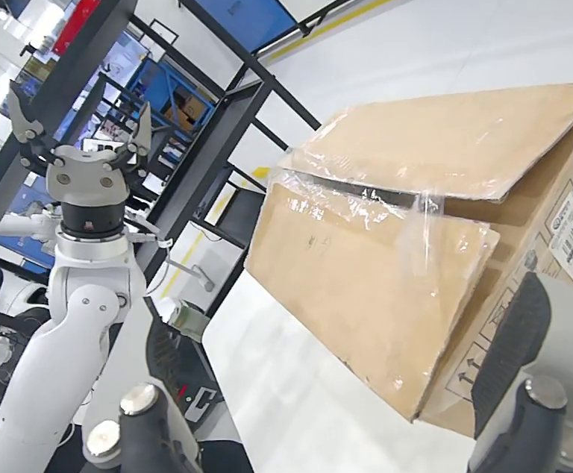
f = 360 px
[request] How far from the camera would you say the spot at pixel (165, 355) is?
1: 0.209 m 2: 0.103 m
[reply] 2: 0.103 m
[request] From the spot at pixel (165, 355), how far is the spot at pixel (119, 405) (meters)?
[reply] 0.018 m
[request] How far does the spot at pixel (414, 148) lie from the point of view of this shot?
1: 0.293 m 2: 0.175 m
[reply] 1: 0.293 m
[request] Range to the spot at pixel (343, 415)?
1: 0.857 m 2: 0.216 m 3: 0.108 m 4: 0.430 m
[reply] 4: 0.430 m
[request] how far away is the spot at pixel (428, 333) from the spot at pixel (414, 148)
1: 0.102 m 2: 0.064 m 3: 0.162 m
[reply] 3: 0.162 m
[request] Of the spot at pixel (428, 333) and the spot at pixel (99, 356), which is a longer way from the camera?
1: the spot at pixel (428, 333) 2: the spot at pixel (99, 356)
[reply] 2: the spot at pixel (99, 356)
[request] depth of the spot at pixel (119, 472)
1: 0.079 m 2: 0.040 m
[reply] 1: 0.079 m
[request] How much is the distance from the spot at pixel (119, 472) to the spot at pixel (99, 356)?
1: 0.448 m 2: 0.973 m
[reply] 1: 0.448 m
